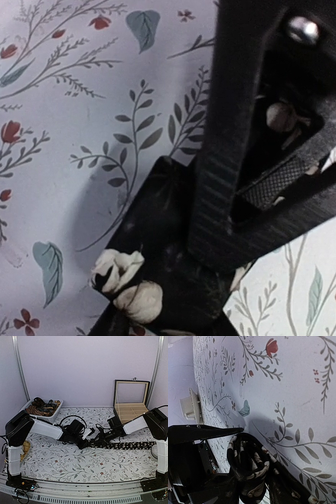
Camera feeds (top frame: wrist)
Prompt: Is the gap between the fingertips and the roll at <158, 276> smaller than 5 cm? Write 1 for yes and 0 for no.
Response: 1

